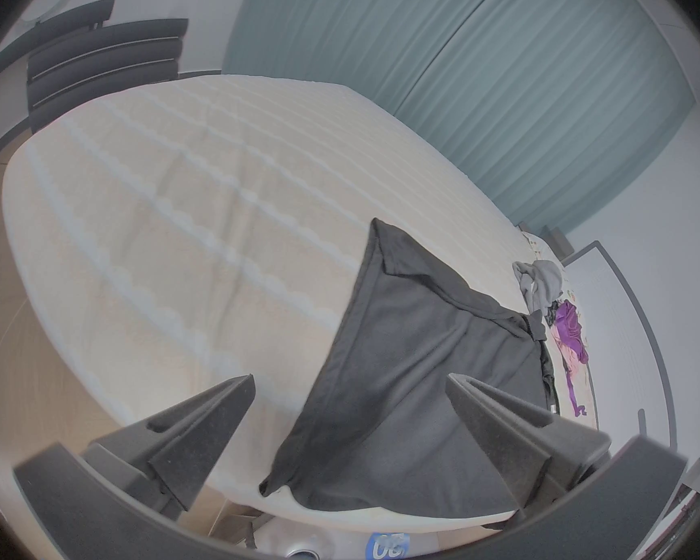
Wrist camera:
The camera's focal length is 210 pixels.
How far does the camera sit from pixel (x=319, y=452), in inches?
The camera is 4.9 in from pixel (x=319, y=452).
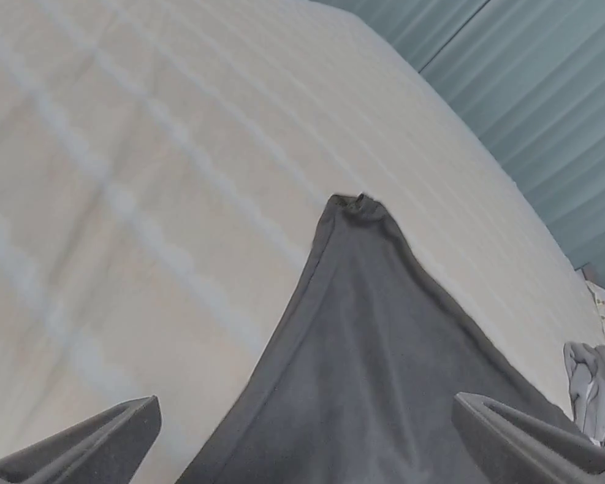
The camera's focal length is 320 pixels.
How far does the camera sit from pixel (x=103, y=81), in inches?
The camera is 8.8 in from pixel (x=103, y=81).
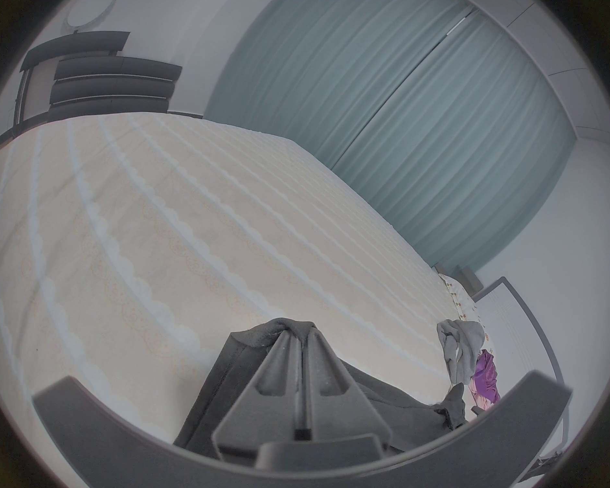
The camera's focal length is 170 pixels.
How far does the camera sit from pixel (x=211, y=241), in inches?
The camera is 7.3 in from pixel (x=211, y=241).
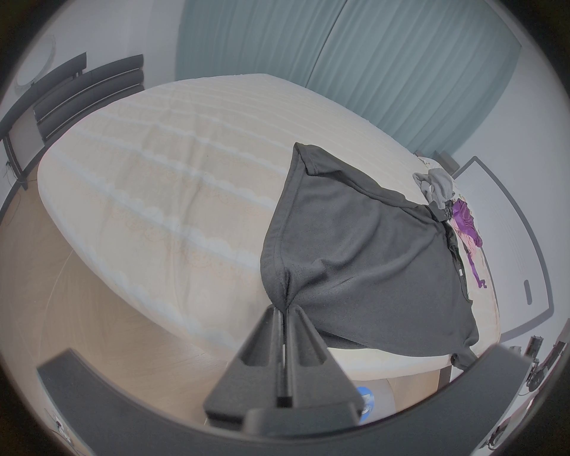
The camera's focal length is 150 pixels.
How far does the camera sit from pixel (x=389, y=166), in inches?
The camera is 18.0 in from pixel (x=389, y=166).
